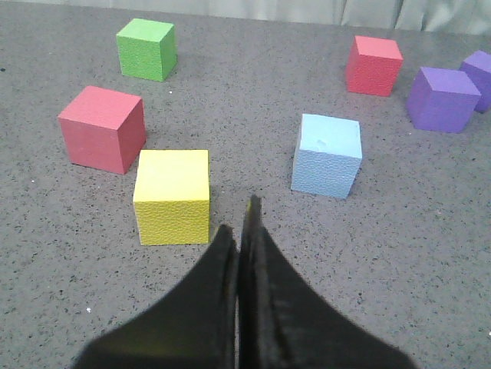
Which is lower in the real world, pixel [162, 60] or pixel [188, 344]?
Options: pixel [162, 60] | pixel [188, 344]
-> pixel [162, 60]
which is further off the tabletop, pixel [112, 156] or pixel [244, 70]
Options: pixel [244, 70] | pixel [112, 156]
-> pixel [112, 156]
